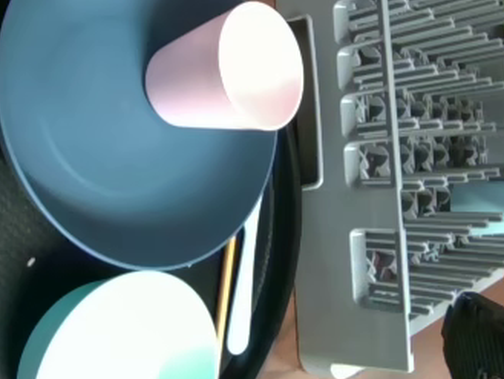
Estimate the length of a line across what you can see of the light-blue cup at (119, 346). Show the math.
Actual size ≈ 11.2 cm
Opposite edges: (26, 346), (216, 346)
Apparent size = 216 - 26 = 190 px
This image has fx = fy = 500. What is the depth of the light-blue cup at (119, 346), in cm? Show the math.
Depth = focal length × actual size / apparent size = 500 × 11.2 / 190 = 29.5 cm
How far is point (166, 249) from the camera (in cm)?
30.1
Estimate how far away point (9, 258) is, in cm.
26.9
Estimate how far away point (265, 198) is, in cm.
41.8
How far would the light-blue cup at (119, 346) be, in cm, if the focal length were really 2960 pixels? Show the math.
Depth = focal length × actual size / apparent size = 2960 × 11.2 / 190 = 174.5 cm
